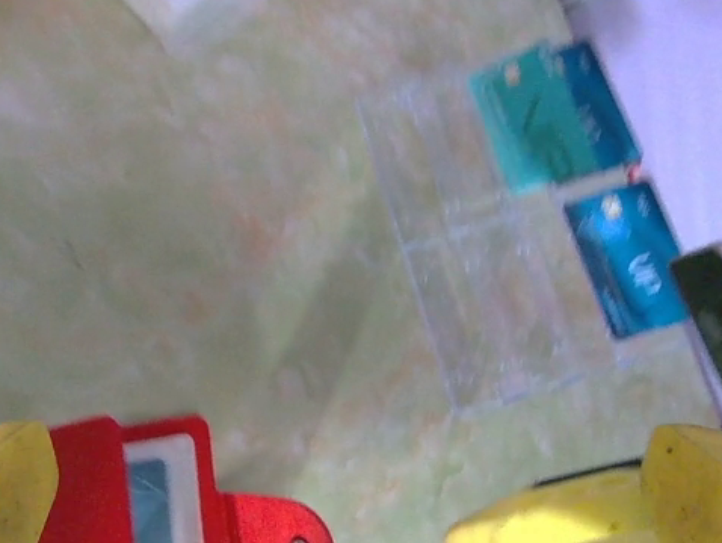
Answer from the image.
Toward the blue credit card @ (x=620, y=227), the stowed card @ (x=163, y=474) must move in the image in this vertical direction: up.
the depth move for the stowed card @ (x=163, y=474) to reach the blue credit card @ (x=620, y=227), relative to the camera, is farther
For the stowed card @ (x=163, y=474) to get to the blue credit card @ (x=620, y=227), it must be dragged across the image to the right.
